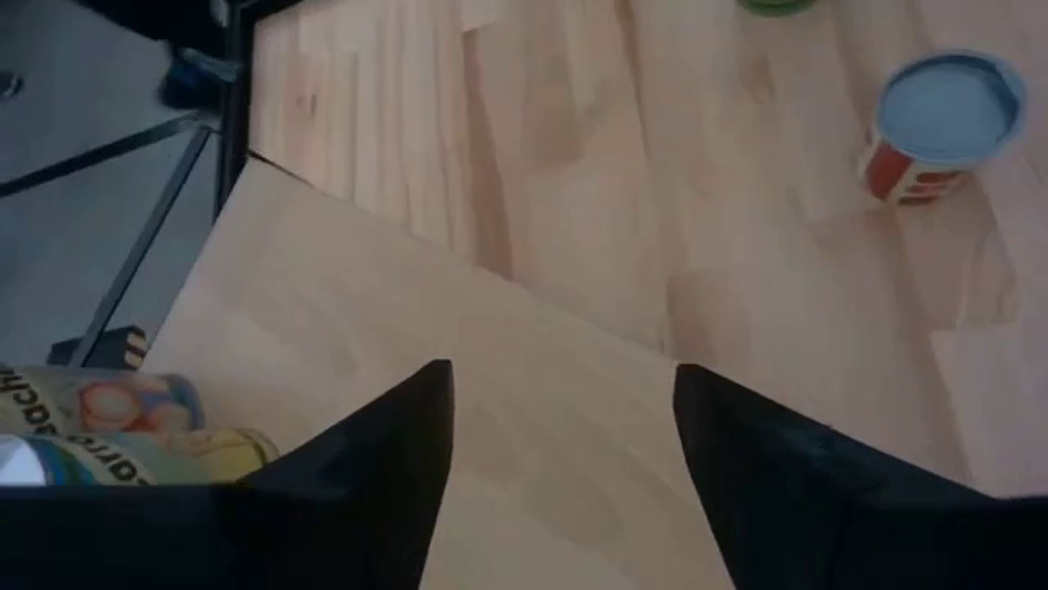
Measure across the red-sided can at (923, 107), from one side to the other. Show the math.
Real span: about 6.5 cm
Edges: (896, 74), (972, 168)
Span in the image = sqrt((972 - 896)^2 + (168 - 74)^2) = 121 px
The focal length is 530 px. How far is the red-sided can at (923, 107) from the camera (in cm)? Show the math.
Distance from the camera = focal length * real span / span in the image = 530 * 6.5 / 121 = 28.5 cm
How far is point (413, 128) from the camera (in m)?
0.462
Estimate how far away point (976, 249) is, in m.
0.301
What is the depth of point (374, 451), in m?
0.067
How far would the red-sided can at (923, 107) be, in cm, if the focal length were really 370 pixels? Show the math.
Distance from the camera = focal length * real span / span in the image = 370 * 6.5 / 121 = 19.9 cm
